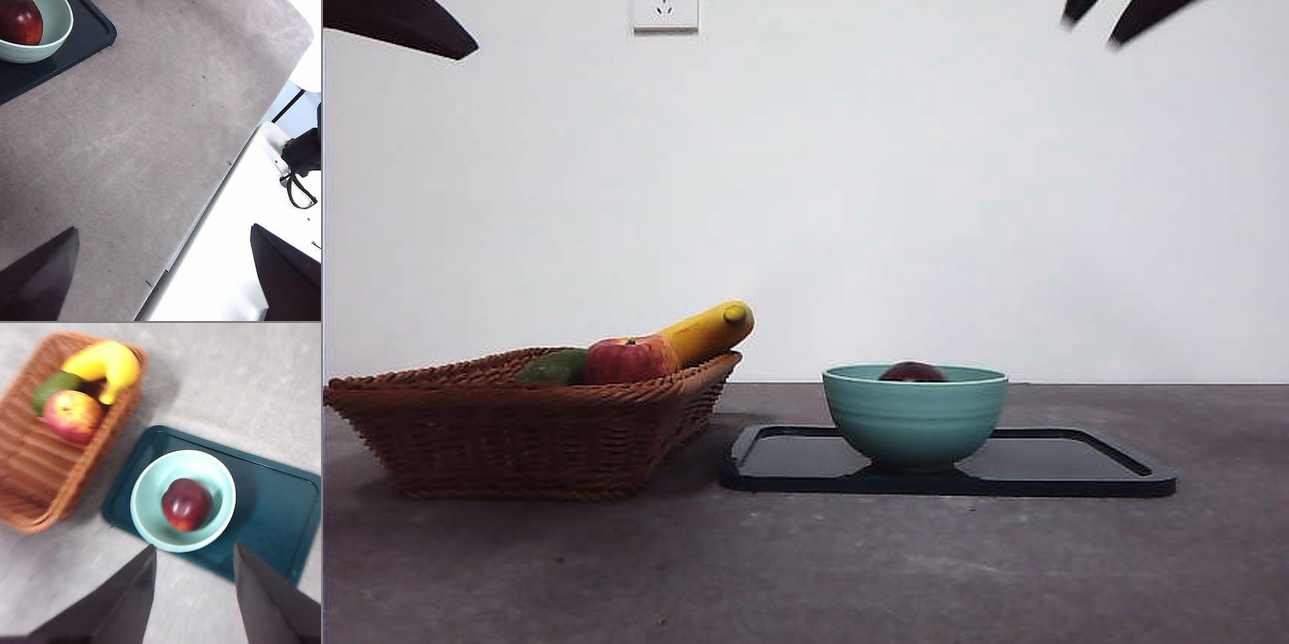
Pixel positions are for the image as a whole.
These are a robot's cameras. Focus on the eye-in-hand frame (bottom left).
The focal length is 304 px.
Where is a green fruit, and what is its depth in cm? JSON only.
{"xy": [53, 387], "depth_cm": 43.1}
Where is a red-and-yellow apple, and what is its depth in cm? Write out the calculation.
Location: (74, 416)
Edges: (49, 398), (97, 430)
Span in the image = √((97 − 49)² + (430 − 398)²) = 58 px
Physical span ≈ 7.5 cm
Distance from the camera = focal length × physical span ÷ span in the image = 304 × 7.5 ÷ 58 = 39.3 cm
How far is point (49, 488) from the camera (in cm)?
44.3
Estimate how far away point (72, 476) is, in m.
0.376
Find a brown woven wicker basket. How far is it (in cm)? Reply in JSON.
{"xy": [19, 478], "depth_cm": 45.9}
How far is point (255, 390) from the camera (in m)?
0.455
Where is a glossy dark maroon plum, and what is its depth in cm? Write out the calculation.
Location: (187, 504)
Edges: (171, 525), (200, 484)
Span in the image = √((200 − 171)² + (525 − 484)²) = 50 px
Physical span ≈ 5.8 cm
Distance from the camera = focal length × physical span ÷ span in the image = 304 × 5.8 ÷ 50 = 35.3 cm
